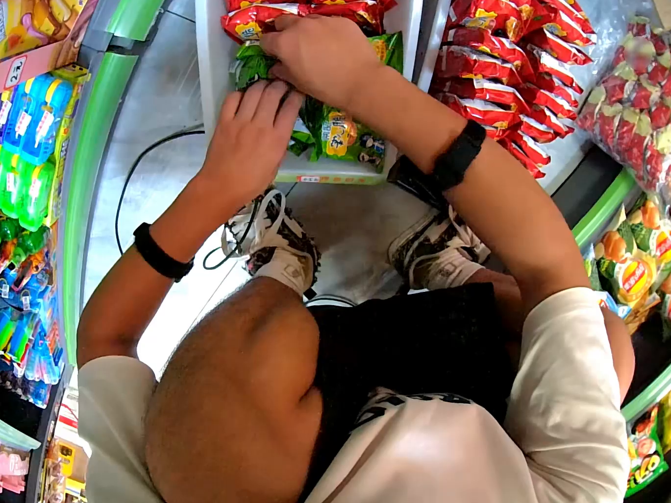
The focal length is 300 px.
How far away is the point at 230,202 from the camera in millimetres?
313

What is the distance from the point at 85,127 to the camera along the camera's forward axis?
220 millimetres

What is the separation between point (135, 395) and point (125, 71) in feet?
1.021

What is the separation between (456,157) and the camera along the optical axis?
0.760ft

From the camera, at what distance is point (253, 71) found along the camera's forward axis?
11.45 inches

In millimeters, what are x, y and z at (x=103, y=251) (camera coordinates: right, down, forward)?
(-497, 3, 511)

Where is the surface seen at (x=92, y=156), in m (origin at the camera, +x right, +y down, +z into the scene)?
(-0.283, -0.114, 0.257)

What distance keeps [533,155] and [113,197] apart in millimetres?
703

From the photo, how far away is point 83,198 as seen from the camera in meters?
0.292

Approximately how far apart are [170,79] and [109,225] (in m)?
0.329

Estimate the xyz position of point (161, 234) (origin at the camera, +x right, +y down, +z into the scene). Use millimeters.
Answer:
(-189, -18, 289)

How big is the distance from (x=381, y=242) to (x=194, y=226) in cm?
39.9

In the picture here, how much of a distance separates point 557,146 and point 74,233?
910 mm

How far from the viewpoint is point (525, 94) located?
0.908 feet

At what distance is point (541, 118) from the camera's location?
290 millimetres

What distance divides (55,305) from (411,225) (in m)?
0.717

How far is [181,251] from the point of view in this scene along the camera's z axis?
300 mm

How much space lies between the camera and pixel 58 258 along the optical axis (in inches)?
12.16
